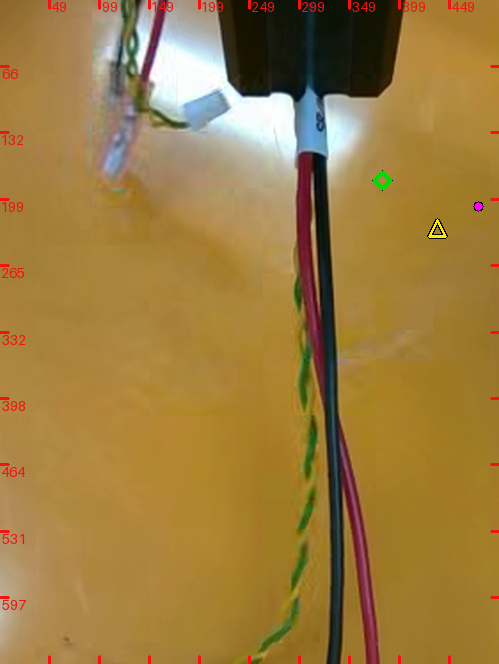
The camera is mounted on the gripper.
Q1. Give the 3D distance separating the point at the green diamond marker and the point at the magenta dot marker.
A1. Roughly 23 mm in a straight line.

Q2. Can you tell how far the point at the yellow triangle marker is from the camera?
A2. That's 157 mm.

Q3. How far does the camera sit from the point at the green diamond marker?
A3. Maybe 164 mm.

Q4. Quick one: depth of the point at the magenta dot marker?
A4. About 159 mm from the camera.

